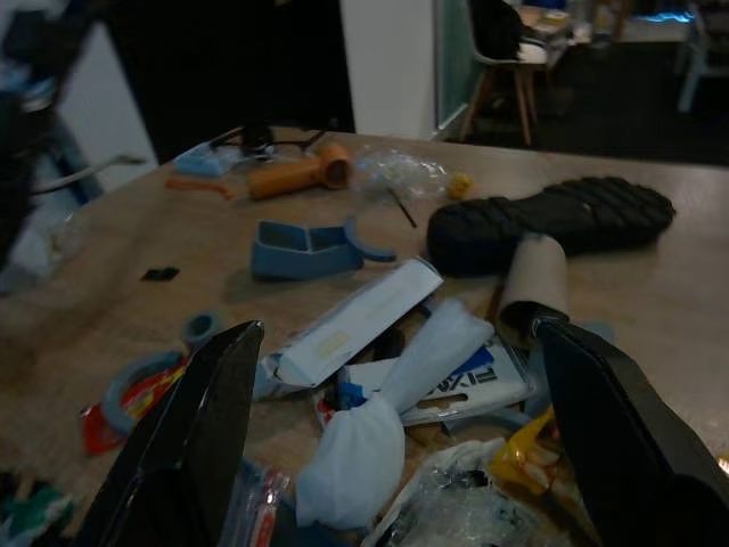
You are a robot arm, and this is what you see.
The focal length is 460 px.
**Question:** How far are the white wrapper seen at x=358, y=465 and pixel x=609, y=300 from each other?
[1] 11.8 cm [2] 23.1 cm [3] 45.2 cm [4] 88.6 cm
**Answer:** [2] 23.1 cm

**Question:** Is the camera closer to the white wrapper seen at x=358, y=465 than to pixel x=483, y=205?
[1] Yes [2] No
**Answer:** [1] Yes

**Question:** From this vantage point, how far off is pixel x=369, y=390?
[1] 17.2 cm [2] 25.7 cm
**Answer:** [2] 25.7 cm

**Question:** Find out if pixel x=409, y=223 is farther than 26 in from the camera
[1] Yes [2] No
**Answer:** [2] No

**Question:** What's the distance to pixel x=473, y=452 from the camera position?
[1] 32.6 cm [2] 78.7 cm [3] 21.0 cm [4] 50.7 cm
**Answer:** [3] 21.0 cm

